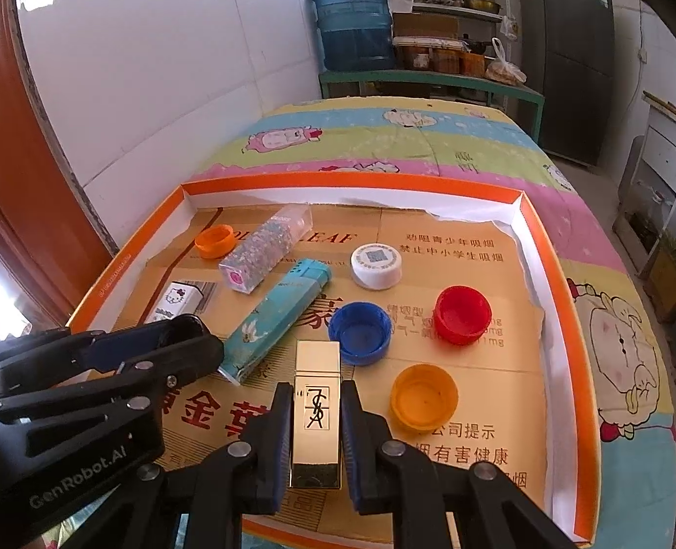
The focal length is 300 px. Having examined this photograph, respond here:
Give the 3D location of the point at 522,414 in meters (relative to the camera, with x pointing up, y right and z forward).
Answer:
(-0.065, 0.092, 0.116)

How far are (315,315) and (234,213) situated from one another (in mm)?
147

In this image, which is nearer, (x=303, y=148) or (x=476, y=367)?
(x=476, y=367)

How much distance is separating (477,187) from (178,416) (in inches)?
9.77

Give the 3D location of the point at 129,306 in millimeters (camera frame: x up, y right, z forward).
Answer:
(-20, -157, 188)

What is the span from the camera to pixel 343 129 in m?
0.407

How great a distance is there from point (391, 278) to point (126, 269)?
0.650 feet

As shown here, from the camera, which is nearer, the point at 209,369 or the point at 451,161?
the point at 209,369

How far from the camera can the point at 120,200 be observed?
27.3cm

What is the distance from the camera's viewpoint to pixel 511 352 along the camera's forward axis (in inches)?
5.46

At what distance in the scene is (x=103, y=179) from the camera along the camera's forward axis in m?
0.244

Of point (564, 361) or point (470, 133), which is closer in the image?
point (564, 361)

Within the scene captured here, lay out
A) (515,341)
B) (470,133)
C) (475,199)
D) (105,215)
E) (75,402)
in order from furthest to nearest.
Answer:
1. (470,133)
2. (105,215)
3. (475,199)
4. (515,341)
5. (75,402)

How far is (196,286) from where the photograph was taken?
0.576ft

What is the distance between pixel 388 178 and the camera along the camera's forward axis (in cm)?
22.0

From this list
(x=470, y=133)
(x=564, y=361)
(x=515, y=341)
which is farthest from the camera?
(x=470, y=133)

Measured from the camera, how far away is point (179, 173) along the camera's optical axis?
366 millimetres

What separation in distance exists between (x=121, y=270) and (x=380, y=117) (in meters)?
0.432

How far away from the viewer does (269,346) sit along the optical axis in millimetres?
145

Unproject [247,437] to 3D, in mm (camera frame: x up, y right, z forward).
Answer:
(-50, -28, 80)

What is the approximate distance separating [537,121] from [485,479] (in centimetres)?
122.2

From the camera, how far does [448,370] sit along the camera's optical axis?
13.7cm

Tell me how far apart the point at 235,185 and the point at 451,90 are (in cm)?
194.1
